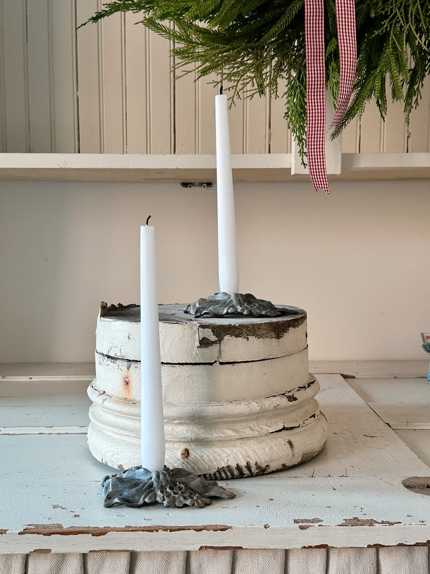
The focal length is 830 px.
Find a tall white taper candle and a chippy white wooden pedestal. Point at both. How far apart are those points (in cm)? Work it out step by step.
Tall white taper candle: at (151, 359), depth ≈ 83.1 cm
Chippy white wooden pedestal: at (209, 393), depth ≈ 89.0 cm
Gap across the image ≈ 7.1 cm
Depth gap = 89.0 - 83.1 = 5.9 cm
Straight-line distance = √(gap across the image² + depth gap²) = √(7.1² + 5.9²) = 9.2 cm
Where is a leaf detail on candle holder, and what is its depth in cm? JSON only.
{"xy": [161, 488], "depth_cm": 83.7}
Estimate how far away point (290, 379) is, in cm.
93.8
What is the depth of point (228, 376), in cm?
89.3
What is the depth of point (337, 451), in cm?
99.2
